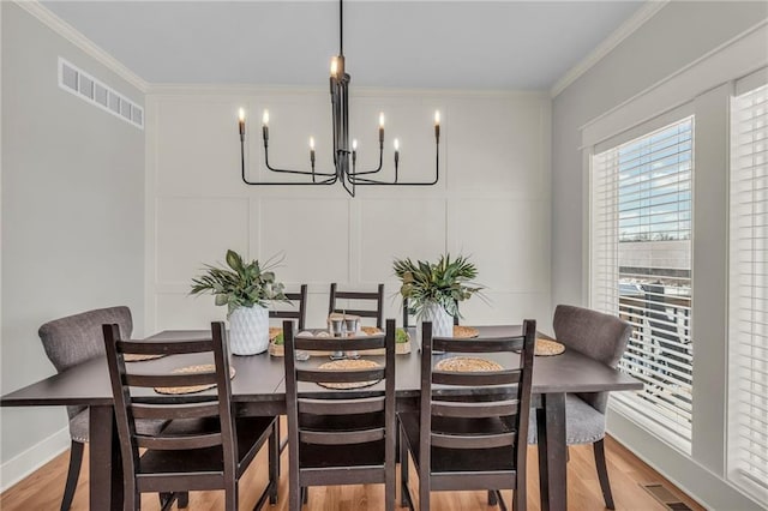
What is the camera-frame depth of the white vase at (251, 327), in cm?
197.2
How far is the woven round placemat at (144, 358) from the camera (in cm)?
186.4
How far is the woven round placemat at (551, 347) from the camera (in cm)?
201.6
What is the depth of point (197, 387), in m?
1.503
